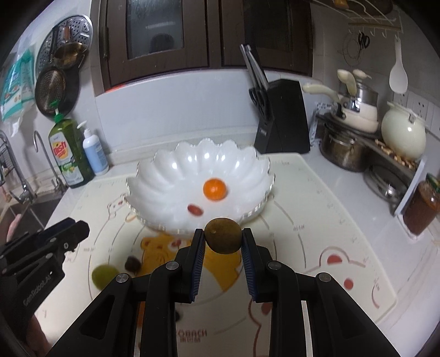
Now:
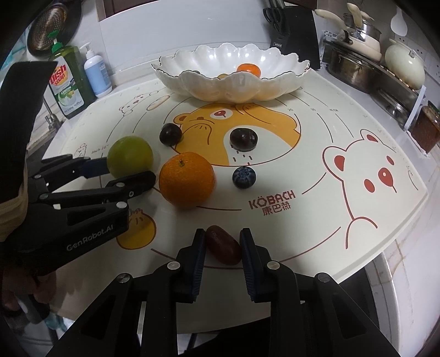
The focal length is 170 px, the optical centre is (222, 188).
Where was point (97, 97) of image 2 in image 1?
[95, 175]
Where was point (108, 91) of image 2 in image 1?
[105, 171]
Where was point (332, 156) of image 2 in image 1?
hidden
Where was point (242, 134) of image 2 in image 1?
hidden
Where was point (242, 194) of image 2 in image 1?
hidden
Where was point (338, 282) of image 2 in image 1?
out of view
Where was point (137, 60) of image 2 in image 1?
[130, 144]
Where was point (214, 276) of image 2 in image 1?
out of view
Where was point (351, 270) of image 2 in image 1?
out of view
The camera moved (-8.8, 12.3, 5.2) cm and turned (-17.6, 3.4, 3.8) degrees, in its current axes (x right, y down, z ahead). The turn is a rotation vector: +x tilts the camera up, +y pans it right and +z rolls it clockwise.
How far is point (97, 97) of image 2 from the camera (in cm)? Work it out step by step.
Same point in image 1: (95, 175)
Lens distortion: too large to triangulate
Depth ≈ 34.9 cm
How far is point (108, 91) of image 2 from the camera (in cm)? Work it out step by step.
Same point in image 1: (105, 171)
Lens distortion: too large to triangulate
Depth ≈ 35.0 cm
